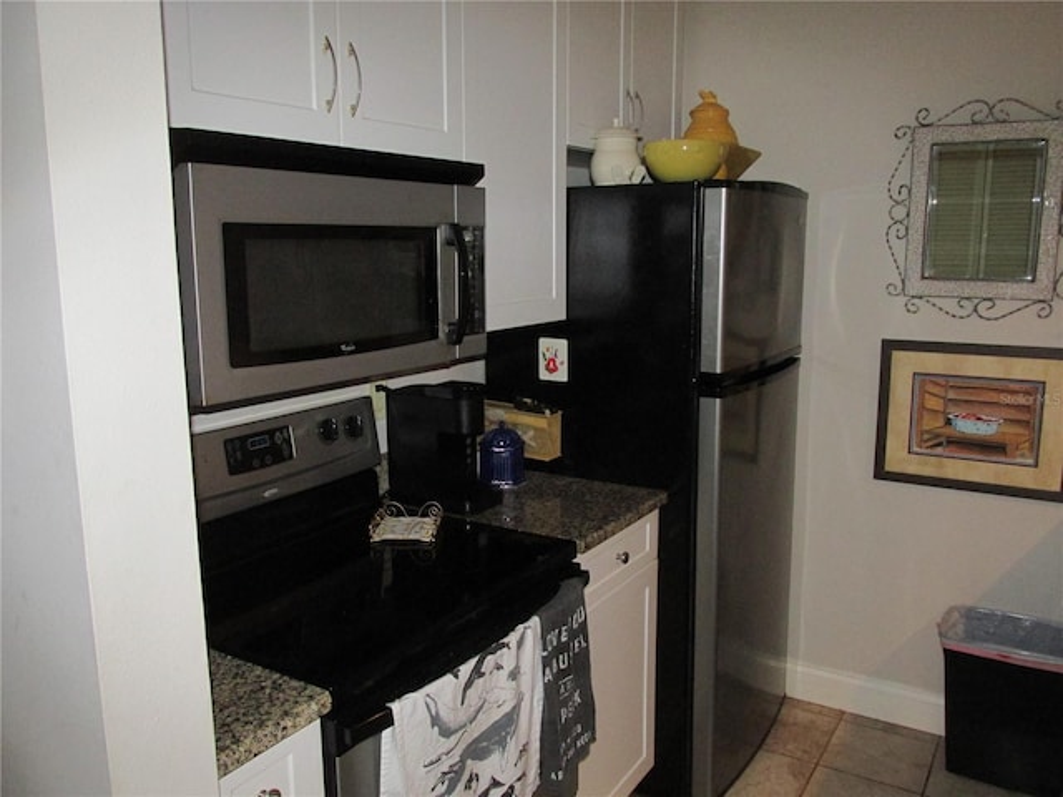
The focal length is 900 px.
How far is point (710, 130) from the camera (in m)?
2.459
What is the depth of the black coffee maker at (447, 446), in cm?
207.0
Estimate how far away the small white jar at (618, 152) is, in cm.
232.6
